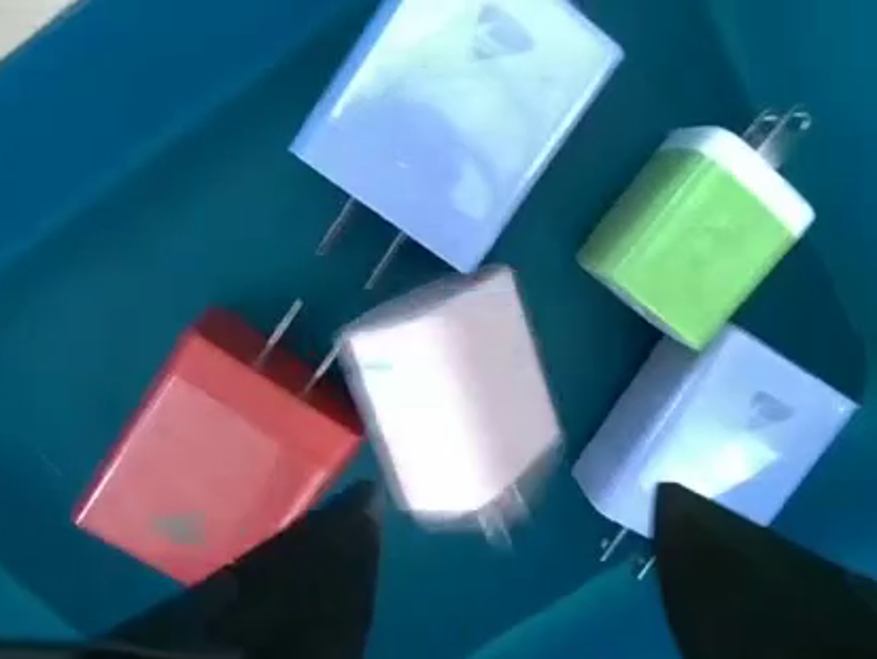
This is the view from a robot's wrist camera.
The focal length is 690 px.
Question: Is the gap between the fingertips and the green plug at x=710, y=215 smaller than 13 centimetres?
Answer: yes

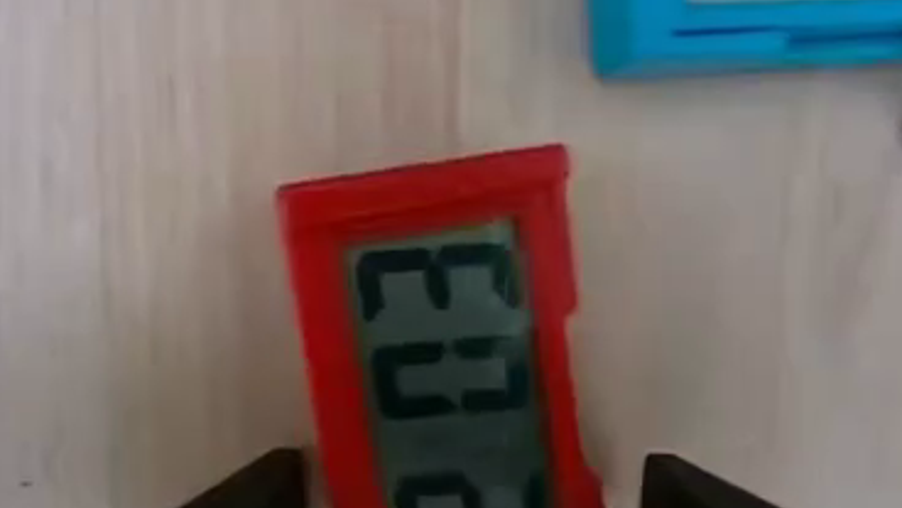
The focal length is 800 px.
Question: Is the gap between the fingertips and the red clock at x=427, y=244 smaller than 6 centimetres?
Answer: yes

